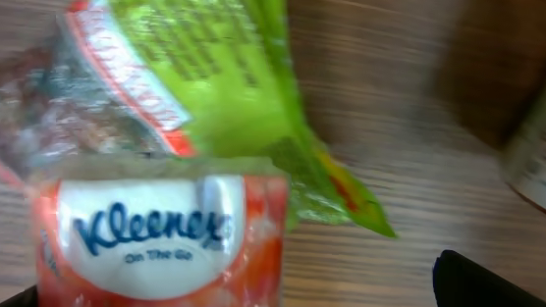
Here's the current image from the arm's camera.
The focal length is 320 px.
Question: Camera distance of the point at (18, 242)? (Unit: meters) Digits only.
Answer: 0.186

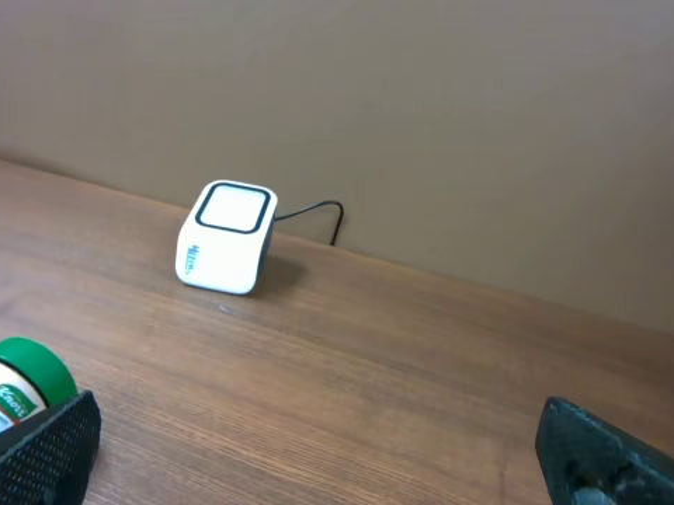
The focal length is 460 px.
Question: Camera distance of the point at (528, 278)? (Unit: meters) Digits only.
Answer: 0.614

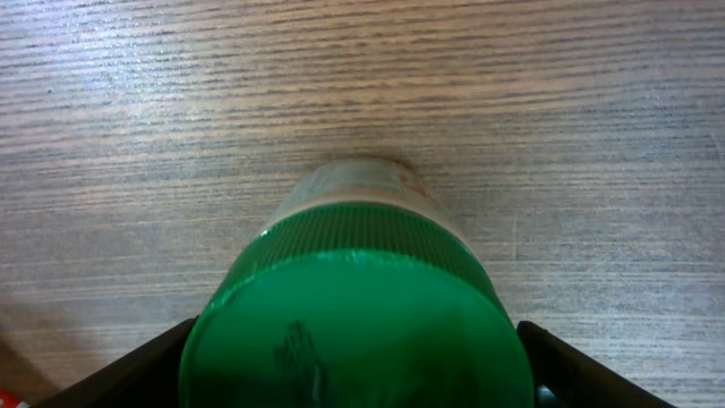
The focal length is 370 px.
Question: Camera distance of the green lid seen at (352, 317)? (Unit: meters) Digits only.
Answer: 0.062

